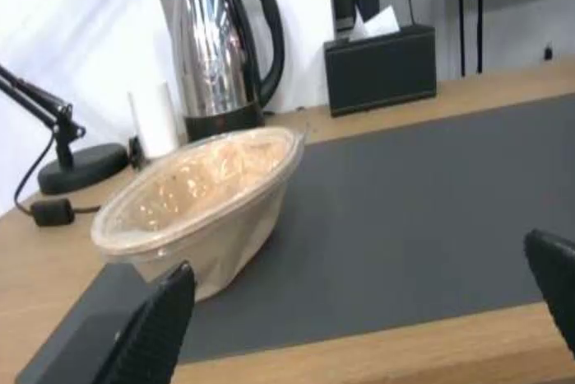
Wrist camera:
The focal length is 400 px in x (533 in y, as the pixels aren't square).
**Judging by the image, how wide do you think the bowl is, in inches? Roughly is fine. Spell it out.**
five inches

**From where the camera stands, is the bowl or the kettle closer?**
the bowl

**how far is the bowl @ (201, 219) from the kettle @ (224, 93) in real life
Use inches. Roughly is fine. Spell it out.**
nineteen inches

